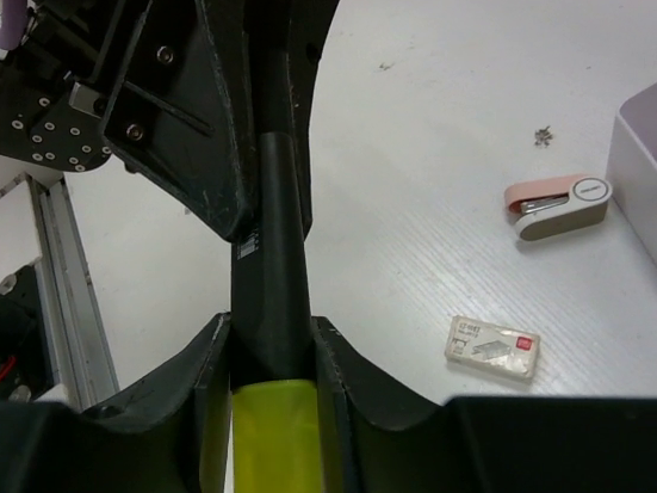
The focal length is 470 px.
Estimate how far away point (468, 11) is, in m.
0.51
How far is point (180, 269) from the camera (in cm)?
48.7
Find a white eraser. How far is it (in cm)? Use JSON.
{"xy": [491, 347], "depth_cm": 30.8}
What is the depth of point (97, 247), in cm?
56.7
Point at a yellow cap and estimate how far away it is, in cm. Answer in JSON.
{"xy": [277, 445], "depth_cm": 10.8}
